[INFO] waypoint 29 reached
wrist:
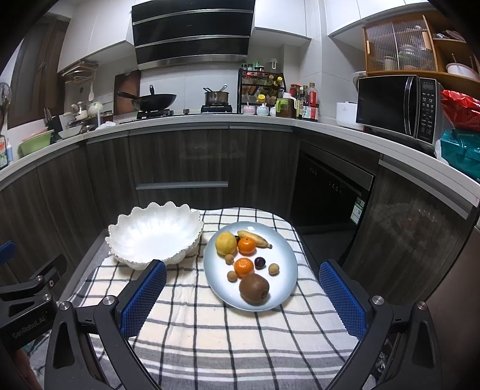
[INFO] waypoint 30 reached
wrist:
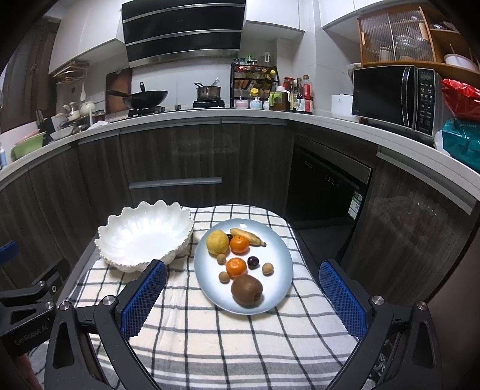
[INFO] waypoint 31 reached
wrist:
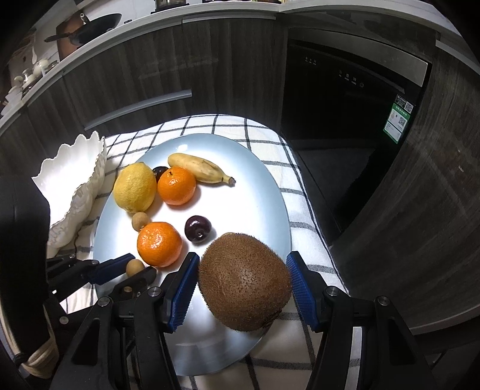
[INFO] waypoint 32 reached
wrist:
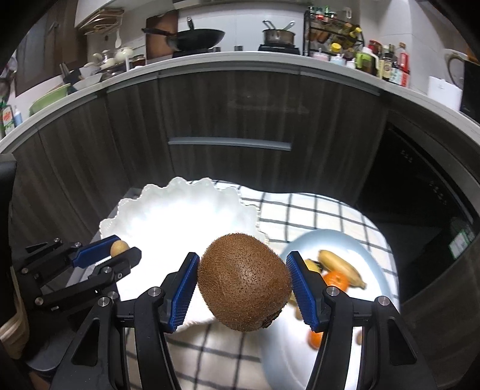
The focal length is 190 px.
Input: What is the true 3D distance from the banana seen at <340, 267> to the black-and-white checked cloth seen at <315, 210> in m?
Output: 0.163 metres
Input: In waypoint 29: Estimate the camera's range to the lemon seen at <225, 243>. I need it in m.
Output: 0.454 metres
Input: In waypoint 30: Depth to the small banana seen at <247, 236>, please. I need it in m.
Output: 0.486 metres
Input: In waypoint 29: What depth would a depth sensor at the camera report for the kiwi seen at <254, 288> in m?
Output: 0.334 metres
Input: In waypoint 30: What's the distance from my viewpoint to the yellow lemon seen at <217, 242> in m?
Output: 0.432 metres
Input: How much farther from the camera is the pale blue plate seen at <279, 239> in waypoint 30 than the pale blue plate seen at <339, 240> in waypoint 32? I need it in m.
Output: 0.172 metres
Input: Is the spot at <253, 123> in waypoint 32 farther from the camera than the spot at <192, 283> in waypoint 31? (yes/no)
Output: yes
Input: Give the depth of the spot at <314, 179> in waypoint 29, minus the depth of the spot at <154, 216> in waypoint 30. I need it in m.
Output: 0.288 metres
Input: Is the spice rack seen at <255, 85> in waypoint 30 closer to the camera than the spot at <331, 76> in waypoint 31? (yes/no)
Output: no
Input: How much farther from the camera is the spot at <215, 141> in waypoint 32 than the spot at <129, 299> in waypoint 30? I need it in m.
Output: 0.743 metres
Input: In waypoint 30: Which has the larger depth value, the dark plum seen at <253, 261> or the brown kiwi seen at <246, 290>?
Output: the dark plum
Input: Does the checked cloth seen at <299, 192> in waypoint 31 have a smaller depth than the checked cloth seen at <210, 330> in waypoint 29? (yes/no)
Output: yes
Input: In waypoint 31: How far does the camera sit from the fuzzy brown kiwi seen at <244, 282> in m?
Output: 0.089 metres
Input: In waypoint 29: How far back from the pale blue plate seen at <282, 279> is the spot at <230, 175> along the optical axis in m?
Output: 0.674 metres
